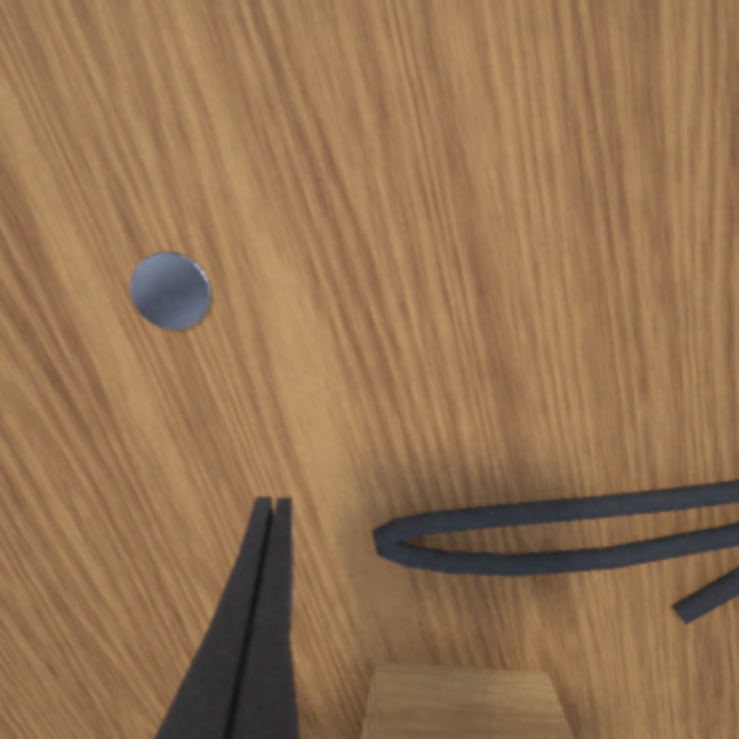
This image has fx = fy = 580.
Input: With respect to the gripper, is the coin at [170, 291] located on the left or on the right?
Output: Left, judging by the image.
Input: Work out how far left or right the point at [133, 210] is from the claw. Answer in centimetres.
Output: Estimate: 3.9 centimetres left.
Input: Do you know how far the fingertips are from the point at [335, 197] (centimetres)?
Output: I'd put it at 8.2 centimetres.
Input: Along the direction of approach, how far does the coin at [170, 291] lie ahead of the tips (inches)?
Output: 2.4 inches.
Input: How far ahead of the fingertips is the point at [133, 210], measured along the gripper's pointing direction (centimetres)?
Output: I'd say 6.2 centimetres.
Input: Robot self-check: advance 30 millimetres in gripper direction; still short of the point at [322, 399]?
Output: Yep
